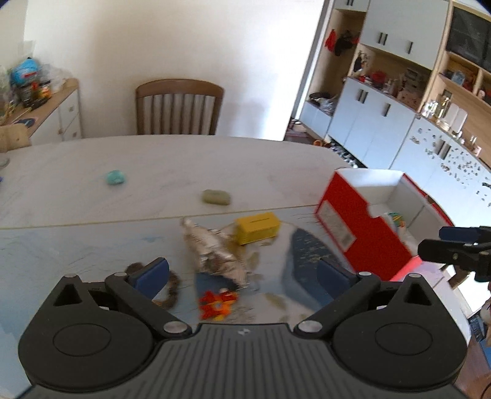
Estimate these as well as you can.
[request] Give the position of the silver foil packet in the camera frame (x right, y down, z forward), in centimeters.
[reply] (-3.5, 5.7, 27.9)
